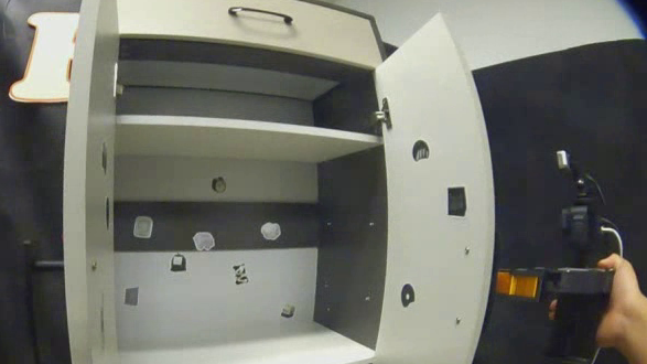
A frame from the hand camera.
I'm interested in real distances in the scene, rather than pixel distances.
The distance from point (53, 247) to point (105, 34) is 61.3 cm.
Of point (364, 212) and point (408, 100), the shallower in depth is point (408, 100).
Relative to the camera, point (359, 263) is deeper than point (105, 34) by 45.0 cm.
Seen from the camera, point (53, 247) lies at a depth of 58.4 cm.
